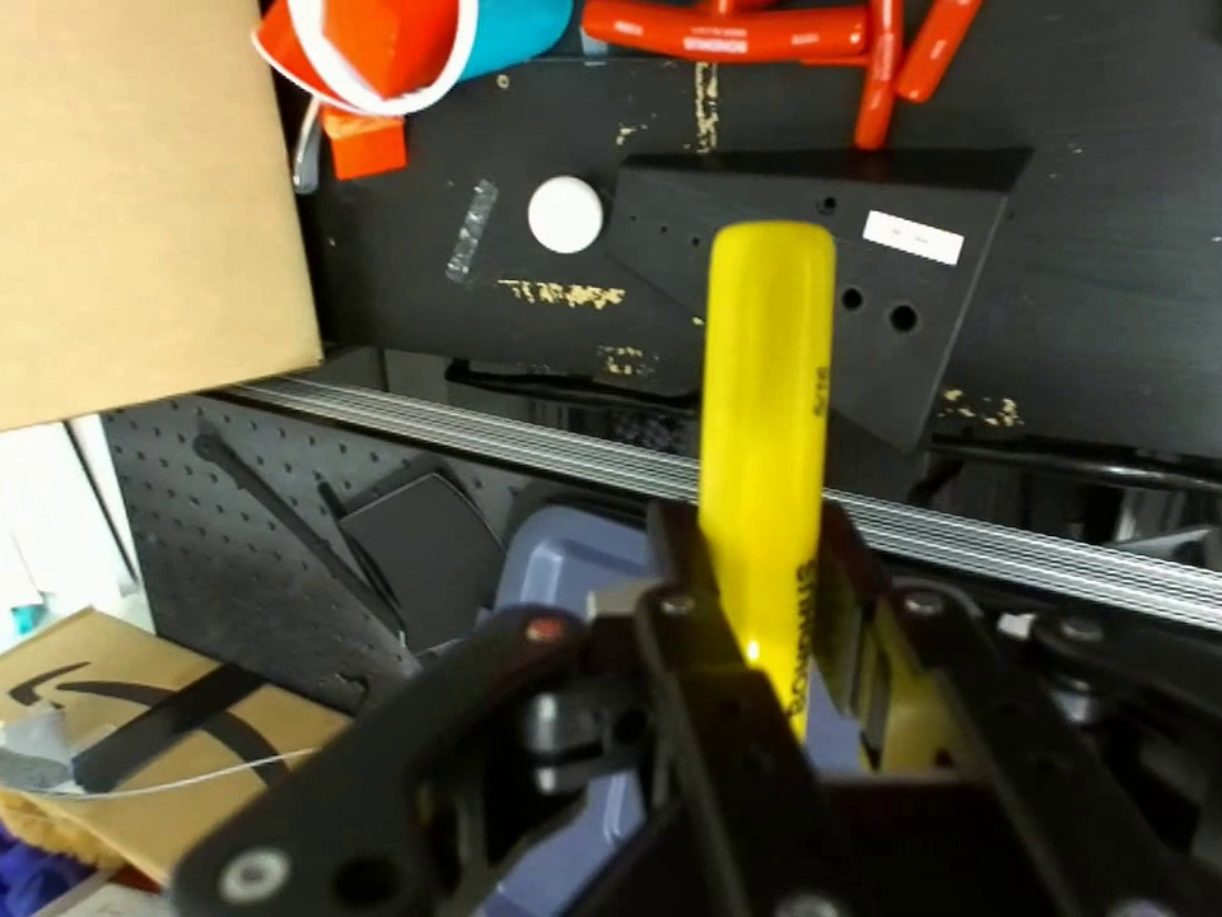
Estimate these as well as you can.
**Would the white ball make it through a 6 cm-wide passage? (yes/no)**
Yes.

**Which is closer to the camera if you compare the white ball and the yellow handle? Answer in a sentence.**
Of the white ball and the yellow handle, the lower depth value goes to the yellow handle.

